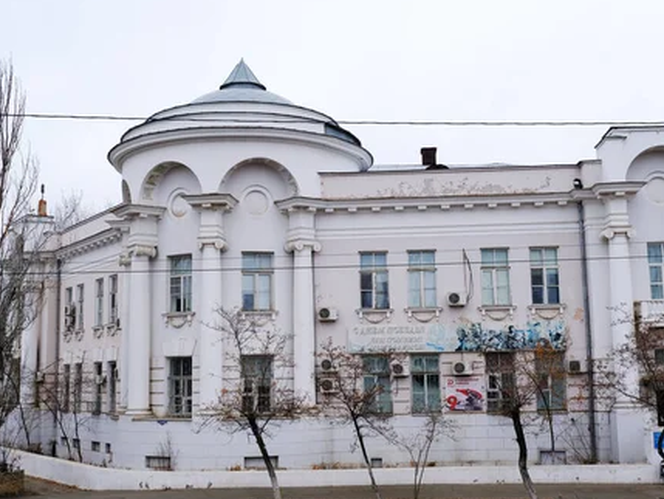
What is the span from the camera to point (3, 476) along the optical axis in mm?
24155

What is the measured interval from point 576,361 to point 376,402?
6.24m

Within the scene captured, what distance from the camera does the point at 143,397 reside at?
26887 millimetres

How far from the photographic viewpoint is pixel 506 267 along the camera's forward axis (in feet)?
88.9

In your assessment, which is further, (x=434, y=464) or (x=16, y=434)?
(x=16, y=434)

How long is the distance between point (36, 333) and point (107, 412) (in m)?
9.25

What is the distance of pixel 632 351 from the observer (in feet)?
74.7

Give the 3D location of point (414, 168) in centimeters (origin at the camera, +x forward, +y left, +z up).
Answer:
(3280, -315, 312)

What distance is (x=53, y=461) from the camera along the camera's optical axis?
27.5m

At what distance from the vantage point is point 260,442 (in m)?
20.8

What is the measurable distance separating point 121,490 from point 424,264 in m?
11.3

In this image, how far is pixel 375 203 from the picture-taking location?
27061 millimetres

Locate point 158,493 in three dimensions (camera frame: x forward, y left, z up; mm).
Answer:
(23037, 4654, -6547)

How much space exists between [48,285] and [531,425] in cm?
2124

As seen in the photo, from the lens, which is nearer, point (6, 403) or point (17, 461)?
point (6, 403)

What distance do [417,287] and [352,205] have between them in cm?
333

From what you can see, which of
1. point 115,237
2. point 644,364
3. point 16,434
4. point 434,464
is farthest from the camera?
point 16,434

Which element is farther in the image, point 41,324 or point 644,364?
point 41,324

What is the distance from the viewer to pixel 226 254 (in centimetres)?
2699

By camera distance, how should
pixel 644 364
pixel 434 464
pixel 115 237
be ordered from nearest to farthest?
pixel 644 364, pixel 434 464, pixel 115 237

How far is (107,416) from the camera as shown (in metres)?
29.2

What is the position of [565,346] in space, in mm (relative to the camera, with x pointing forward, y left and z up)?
(26062, -7152, -2960)

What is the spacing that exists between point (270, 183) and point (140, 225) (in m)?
4.42
